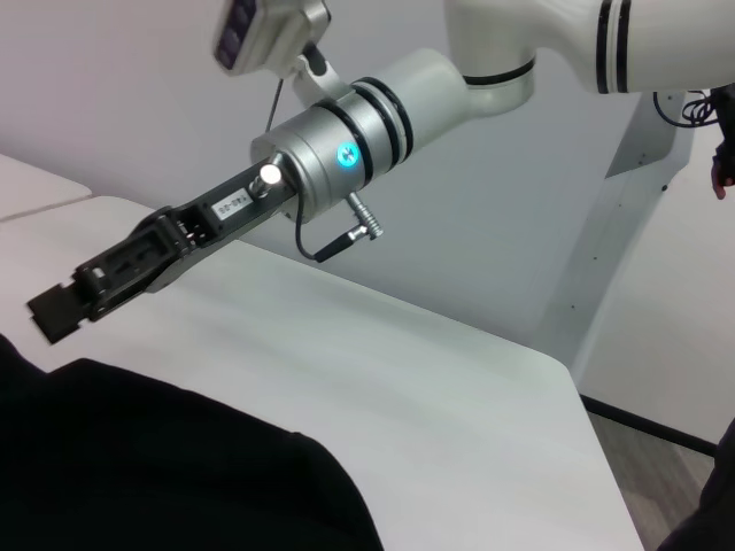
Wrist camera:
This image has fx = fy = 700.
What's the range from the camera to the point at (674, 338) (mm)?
about 2403 millimeters

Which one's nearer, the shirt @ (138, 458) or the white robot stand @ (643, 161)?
the shirt

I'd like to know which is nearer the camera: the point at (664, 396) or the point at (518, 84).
the point at (518, 84)

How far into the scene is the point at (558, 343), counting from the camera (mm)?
about 2085 millimeters

